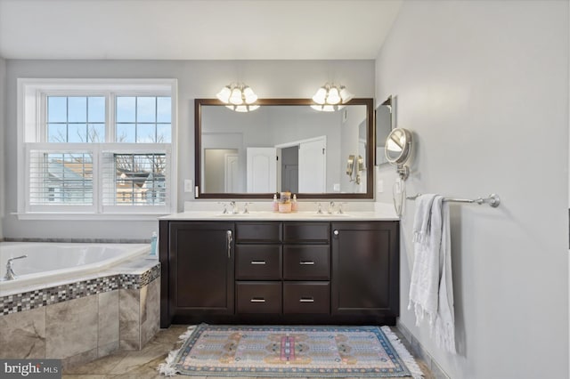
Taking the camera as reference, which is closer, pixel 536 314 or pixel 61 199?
pixel 536 314

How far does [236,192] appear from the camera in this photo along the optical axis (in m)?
2.74

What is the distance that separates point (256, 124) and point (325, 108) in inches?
26.5

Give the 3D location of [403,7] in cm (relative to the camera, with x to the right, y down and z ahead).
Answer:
(83, -128, 201)

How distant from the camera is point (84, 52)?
2.61m

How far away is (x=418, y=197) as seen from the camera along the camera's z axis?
170 cm

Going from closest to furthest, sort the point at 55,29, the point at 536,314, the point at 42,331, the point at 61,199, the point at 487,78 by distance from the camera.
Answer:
the point at 536,314 < the point at 487,78 < the point at 42,331 < the point at 55,29 < the point at 61,199

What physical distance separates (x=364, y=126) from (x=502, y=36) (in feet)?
5.43

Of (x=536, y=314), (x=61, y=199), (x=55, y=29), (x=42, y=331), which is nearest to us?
(x=536, y=314)

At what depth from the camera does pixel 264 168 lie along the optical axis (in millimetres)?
2742

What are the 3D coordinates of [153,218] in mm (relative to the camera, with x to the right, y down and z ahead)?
(-1268, 279, 2760)

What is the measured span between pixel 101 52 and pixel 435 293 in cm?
321

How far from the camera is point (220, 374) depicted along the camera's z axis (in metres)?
1.63

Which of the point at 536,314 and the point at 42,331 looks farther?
the point at 42,331

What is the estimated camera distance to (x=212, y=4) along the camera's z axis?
2.01m

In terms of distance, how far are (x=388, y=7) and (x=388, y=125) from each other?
84 centimetres

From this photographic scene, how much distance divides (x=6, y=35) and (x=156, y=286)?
2446mm

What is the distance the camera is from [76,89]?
284 centimetres

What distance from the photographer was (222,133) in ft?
9.05

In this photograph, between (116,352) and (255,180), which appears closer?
(116,352)

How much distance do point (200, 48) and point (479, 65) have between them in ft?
7.17

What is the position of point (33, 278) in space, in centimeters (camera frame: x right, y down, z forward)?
(-143, 50, 163)

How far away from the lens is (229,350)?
6.08ft
